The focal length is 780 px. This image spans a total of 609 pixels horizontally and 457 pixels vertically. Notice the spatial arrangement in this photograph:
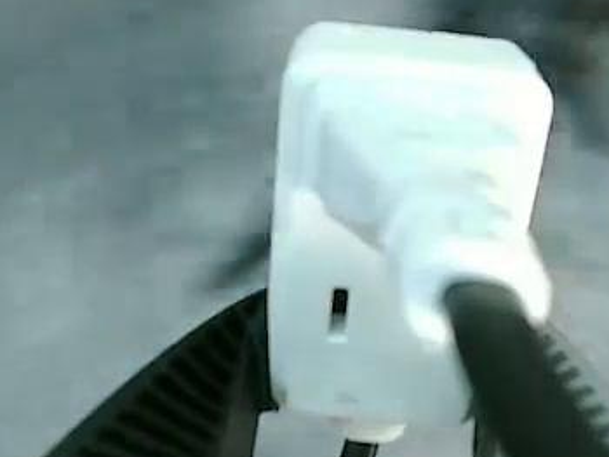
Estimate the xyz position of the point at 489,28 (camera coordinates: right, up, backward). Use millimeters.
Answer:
(42, 46, -177)

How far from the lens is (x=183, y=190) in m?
0.216

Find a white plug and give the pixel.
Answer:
(468, 256)

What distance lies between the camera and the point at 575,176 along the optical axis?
180 mm

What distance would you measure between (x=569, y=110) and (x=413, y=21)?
0.137 ft

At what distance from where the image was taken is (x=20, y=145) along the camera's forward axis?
0.758ft

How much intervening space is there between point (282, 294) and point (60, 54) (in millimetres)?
132

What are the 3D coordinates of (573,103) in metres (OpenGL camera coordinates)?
(0.061, 0.028, -0.175)

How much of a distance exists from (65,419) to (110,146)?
90mm

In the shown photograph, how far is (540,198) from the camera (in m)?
0.184

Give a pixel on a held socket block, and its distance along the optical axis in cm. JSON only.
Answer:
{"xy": [399, 134], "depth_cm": 10.1}

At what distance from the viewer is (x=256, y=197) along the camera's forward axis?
209 millimetres

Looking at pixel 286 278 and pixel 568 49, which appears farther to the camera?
pixel 568 49

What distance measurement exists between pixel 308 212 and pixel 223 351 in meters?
0.025

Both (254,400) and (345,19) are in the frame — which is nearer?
(254,400)

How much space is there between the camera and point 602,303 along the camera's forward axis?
0.614 feet

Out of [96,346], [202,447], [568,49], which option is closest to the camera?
[202,447]

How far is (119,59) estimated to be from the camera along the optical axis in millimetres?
210

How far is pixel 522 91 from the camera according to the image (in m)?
0.098
